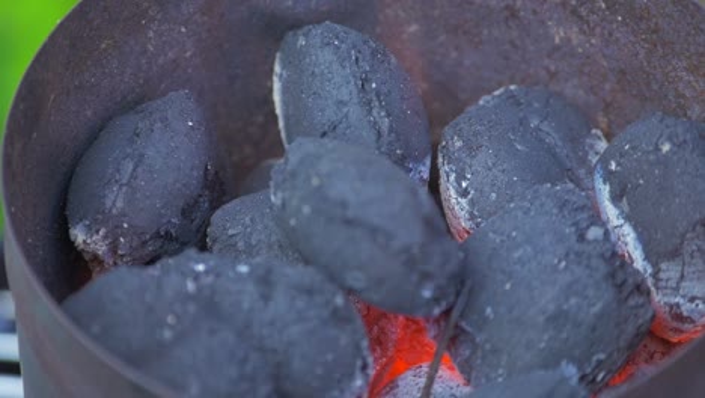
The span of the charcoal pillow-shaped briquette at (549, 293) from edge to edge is 50 millimetres.
